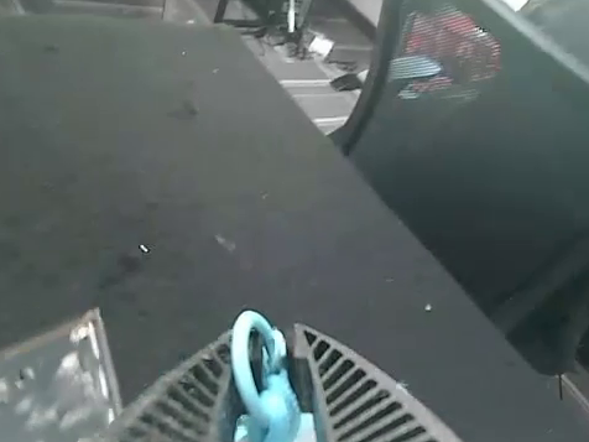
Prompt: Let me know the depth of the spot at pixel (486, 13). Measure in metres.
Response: 0.604 m.

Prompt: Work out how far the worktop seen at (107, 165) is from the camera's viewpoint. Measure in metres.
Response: 0.463 m.

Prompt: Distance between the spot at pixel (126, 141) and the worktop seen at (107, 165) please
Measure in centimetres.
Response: 3.6 cm.

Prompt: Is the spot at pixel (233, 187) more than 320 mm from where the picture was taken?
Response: Yes.

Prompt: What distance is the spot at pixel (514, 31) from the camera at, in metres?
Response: 0.594 m.

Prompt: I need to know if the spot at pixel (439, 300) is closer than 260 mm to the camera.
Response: No.

